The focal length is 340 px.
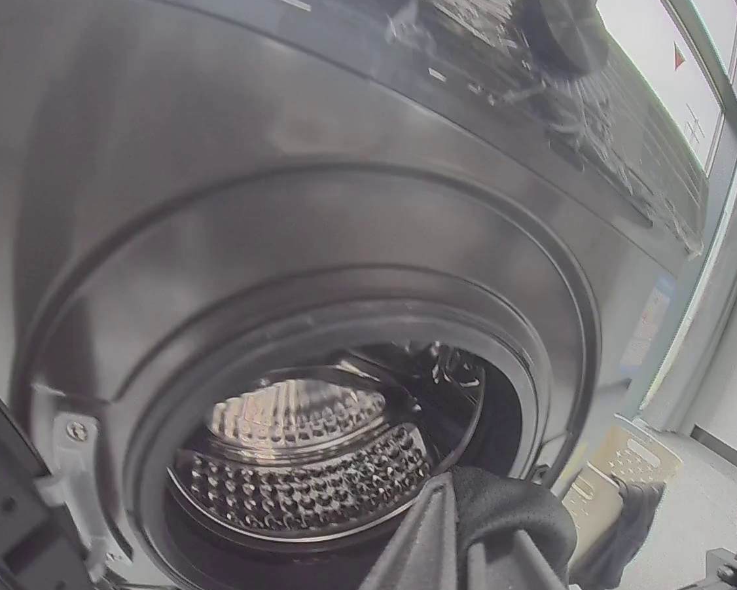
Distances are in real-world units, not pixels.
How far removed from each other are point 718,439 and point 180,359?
2.598 m

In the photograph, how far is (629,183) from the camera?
184mm

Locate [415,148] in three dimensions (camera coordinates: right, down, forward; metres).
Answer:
(0.019, -0.066, 0.145)

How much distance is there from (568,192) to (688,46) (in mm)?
1822

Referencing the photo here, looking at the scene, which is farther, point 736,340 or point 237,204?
point 736,340

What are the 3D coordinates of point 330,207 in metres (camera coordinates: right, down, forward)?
(-0.018, -0.038, 0.151)

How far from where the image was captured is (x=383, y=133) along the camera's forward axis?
139mm

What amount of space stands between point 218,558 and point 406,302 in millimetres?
278

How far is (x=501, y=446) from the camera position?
0.296m

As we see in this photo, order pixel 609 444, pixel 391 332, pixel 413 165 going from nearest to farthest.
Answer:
pixel 413 165 → pixel 391 332 → pixel 609 444

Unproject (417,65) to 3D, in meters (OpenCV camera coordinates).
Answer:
(0.017, -0.098, 0.128)

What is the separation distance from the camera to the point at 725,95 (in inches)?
39.93

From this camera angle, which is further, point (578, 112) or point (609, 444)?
point (609, 444)

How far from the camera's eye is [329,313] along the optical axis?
168mm

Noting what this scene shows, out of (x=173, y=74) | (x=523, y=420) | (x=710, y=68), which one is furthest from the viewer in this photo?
(x=710, y=68)

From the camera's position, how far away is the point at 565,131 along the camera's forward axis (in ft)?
0.511

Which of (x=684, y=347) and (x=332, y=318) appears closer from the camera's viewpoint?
(x=332, y=318)

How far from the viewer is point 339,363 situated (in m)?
0.526

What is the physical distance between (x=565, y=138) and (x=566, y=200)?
3.9 centimetres

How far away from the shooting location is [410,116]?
138mm

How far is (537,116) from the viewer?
0.487 feet

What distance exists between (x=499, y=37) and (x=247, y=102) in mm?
113

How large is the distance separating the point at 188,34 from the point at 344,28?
59mm
